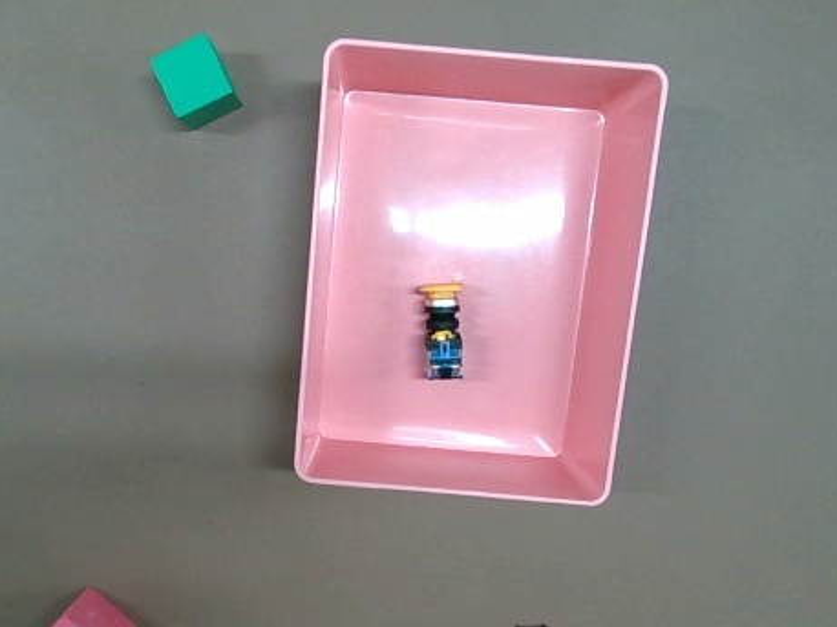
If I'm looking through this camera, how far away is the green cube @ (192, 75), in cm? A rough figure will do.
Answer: 54 centimeters
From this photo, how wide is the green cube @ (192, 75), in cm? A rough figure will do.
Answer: 5 centimeters
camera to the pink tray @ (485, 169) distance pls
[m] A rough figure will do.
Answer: 0.60 meters
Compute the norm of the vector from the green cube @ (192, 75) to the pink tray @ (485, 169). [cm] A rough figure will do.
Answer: 25 centimeters
